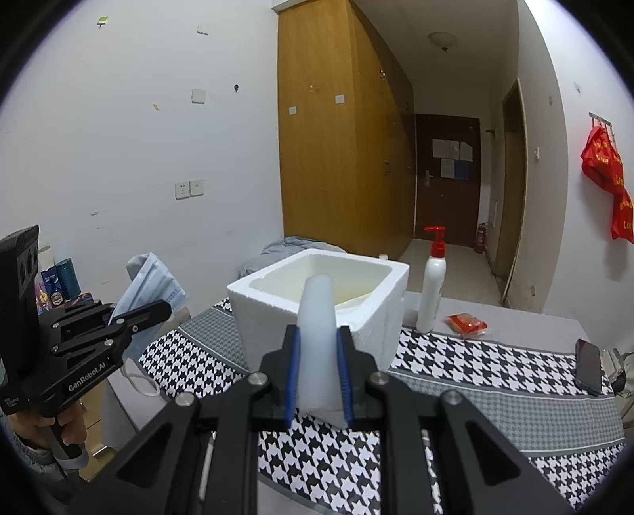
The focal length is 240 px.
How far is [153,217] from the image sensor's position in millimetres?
952

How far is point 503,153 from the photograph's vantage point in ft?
6.293

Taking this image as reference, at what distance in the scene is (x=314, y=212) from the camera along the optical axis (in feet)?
5.450

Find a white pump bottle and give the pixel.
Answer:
[432,289]

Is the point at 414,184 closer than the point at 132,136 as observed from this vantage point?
No

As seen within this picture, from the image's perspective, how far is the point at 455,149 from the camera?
2936 millimetres

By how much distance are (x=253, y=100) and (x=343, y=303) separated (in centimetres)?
153.8

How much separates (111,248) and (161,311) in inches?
39.58

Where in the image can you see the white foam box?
[271, 319]

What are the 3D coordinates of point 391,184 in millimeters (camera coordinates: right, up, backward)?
(712, 822, -2170)

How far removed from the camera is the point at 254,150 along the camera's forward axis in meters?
1.408

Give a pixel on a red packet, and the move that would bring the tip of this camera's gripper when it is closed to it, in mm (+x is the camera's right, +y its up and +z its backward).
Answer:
(466,324), offset (291, -70, -272)

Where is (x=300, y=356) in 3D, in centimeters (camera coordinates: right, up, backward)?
(-0.8, -4.3, -11.5)

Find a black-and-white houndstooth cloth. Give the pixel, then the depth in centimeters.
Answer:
[456, 365], 33.7 centimeters

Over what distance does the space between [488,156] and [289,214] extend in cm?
318.7

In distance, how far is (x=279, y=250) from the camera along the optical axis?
166.3cm

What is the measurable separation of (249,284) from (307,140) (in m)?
1.487

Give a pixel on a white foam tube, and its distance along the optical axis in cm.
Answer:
[317, 333], 12.3 cm

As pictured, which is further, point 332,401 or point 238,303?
point 238,303

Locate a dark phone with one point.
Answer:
(589, 367)

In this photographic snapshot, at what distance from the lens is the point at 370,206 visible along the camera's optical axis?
172.3cm

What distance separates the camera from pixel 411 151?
2.962 m

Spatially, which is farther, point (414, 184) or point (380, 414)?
point (414, 184)
